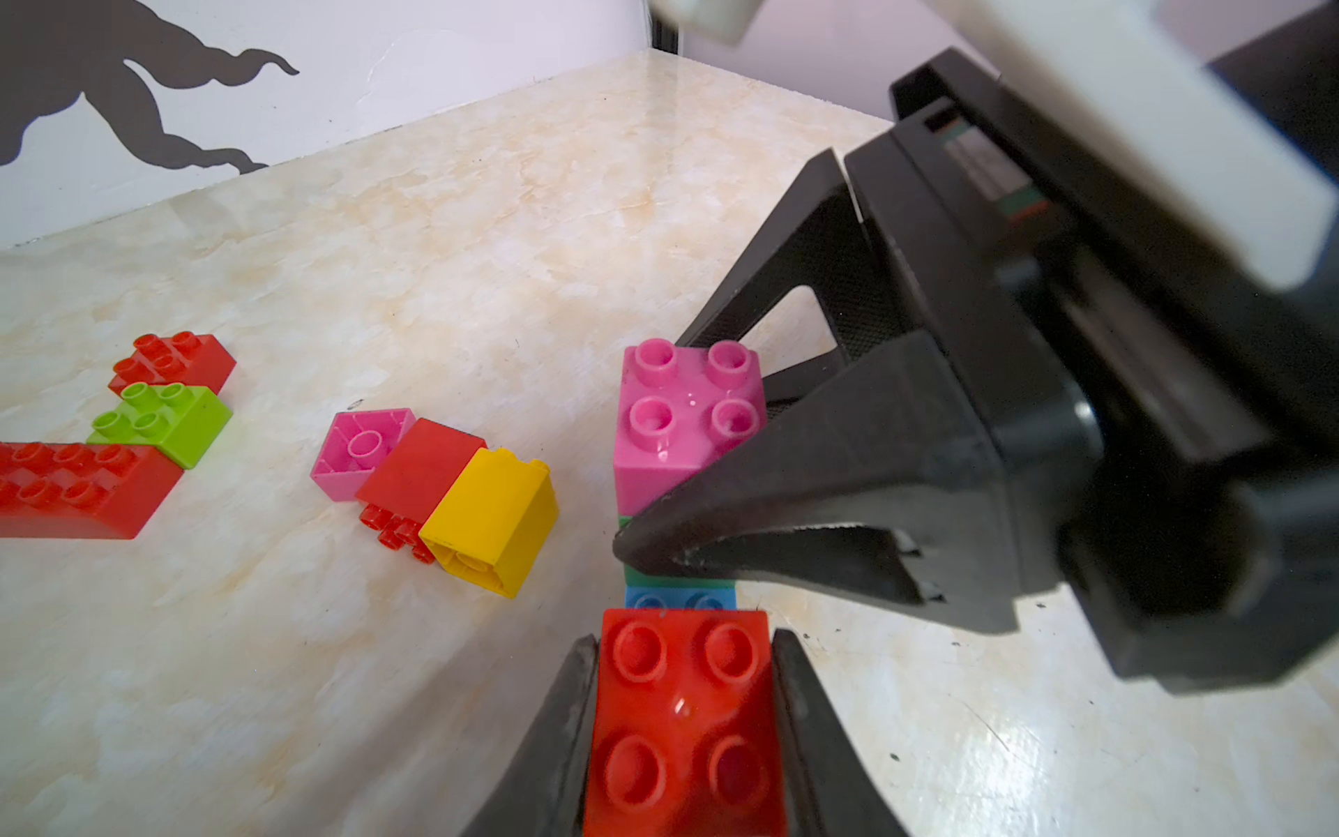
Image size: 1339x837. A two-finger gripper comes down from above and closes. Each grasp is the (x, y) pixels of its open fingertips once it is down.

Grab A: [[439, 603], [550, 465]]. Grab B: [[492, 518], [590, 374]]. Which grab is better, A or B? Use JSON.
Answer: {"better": "A", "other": "finger_hits_object"}

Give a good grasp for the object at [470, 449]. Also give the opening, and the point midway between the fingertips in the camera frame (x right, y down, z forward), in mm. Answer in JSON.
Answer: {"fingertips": [[405, 627], [539, 439]], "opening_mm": 86, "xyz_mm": [-80, 46, 194]}

